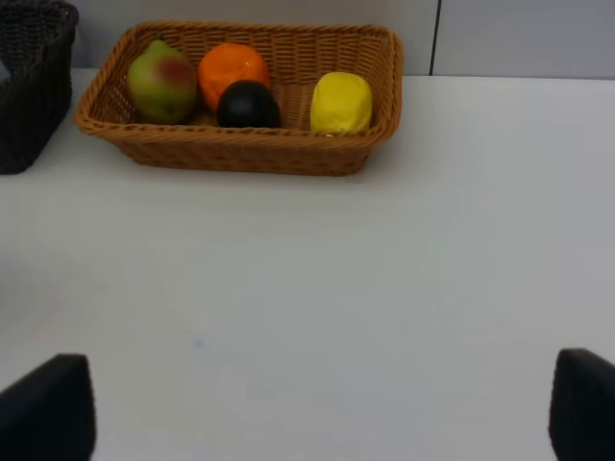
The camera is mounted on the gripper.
The estimate for the length of the orange-tan basket near (241, 155) is 0.29m.
The z-distance from the camera to the dark basket near (34, 86) is 0.54m.
